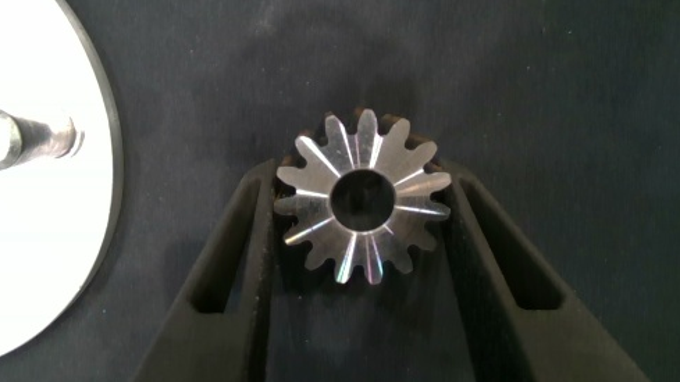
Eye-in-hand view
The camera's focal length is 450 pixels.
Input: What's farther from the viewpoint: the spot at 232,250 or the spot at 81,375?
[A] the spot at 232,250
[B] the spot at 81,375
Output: [B]
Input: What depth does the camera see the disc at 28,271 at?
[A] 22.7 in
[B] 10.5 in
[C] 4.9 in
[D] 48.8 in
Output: [C]
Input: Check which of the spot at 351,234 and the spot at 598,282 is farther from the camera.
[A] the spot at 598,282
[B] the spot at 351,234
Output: [A]
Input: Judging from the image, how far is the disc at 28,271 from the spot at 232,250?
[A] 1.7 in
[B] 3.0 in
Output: [B]
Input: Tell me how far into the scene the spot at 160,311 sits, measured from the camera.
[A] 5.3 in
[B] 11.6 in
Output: [A]
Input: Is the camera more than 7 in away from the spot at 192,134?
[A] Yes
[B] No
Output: [B]
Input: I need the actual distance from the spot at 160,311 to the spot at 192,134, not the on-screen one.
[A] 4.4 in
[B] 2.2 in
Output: [B]
